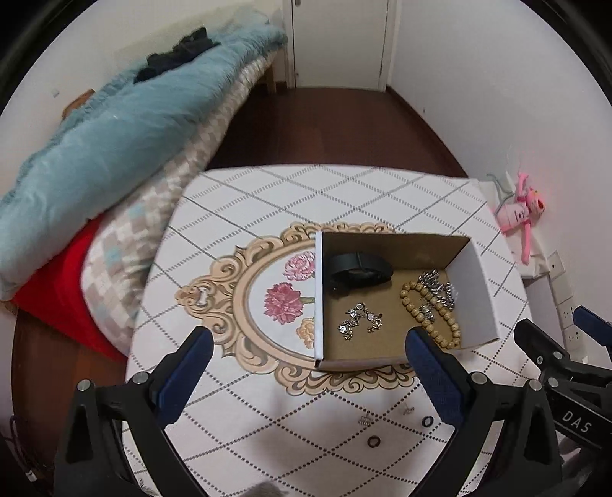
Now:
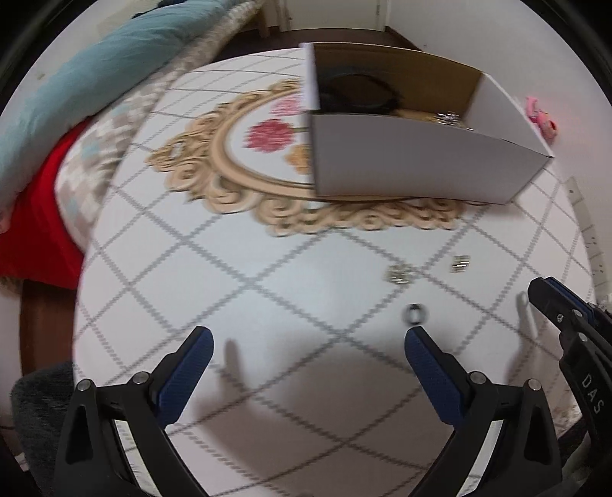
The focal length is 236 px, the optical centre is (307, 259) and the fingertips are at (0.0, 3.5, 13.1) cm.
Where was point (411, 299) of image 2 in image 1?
[373, 433]
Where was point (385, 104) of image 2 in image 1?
[379, 278]
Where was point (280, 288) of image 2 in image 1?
[292, 426]
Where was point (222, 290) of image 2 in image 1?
[255, 425]
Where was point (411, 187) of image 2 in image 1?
[383, 362]
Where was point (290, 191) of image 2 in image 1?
[299, 362]
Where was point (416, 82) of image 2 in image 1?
[409, 254]
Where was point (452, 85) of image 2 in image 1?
[441, 251]
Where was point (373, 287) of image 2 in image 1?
[350, 427]
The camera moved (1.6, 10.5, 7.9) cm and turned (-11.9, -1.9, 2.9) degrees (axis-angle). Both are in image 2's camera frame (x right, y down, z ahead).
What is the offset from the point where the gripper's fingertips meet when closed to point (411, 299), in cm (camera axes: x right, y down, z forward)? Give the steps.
Same point in image 1: (373, 433)
Lens distortion: too large to triangulate
Depth by eye ≈ 13.4 cm
Right of the camera ≈ 6.4 cm
Down from the camera ≈ 2.5 cm
From the fingertips = (right, down, depth) - fingertips = (6.4, 2.5, 13.4) - (0.0, 3.5, 13.1) = (6.4, -1.0, 0.3) cm
Between the fingers? no
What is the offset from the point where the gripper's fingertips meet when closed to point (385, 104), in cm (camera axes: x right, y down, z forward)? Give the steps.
Same point in image 1: (379, 278)
Lens distortion: too large to triangulate
Depth by eye ≈ 17.2 cm
Right of the camera ≈ 7.1 cm
Down from the camera ≈ -14.1 cm
From the fingertips = (right, down, depth) - fingertips = (7.1, -14.1, 17.2) - (0.0, 3.5, 13.1) = (7.1, -17.6, 4.1) cm
Between the fingers? no
